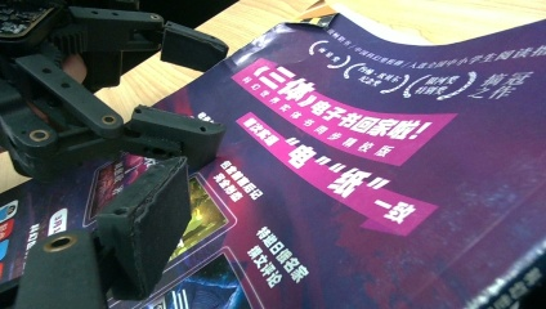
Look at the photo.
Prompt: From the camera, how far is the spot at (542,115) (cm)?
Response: 9.5 cm.

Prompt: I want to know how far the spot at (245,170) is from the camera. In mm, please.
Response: 130 mm.

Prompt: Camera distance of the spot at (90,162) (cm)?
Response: 17.0 cm.

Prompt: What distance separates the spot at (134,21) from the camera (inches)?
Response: 6.3 in.

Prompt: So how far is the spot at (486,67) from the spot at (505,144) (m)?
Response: 0.040 m.

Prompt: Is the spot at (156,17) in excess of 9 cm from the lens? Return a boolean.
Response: True

